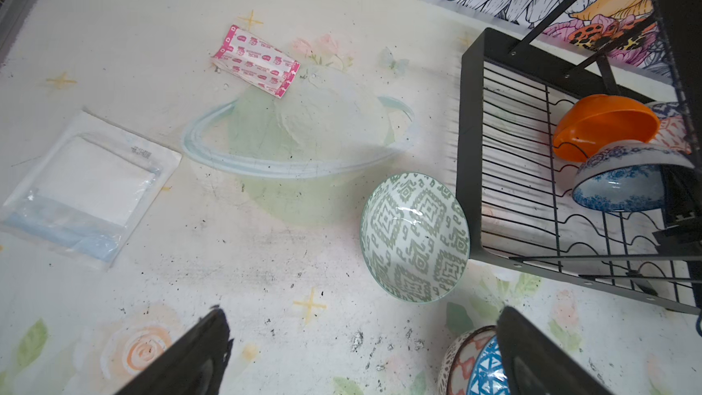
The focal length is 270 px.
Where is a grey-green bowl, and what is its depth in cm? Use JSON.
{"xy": [415, 236], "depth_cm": 32.4}
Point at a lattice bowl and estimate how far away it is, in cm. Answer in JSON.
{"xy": [455, 360], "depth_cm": 24.4}
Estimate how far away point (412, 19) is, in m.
0.428
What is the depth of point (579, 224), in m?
0.391
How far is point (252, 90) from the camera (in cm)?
32.3
